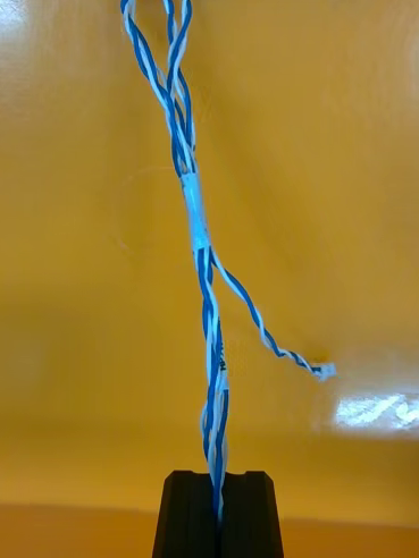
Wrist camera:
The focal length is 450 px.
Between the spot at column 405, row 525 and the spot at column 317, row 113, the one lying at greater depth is the spot at column 405, row 525.
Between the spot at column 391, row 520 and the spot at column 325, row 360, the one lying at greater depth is the spot at column 391, row 520.
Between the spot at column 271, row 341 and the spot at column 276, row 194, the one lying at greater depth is the spot at column 271, row 341.
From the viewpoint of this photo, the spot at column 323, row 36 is 5 inches away.
